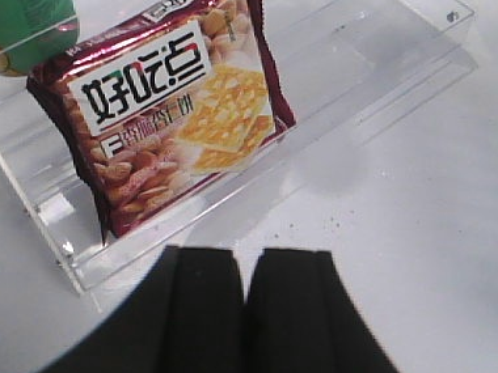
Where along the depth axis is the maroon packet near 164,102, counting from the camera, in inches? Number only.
14.4
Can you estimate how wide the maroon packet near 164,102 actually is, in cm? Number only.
13.5
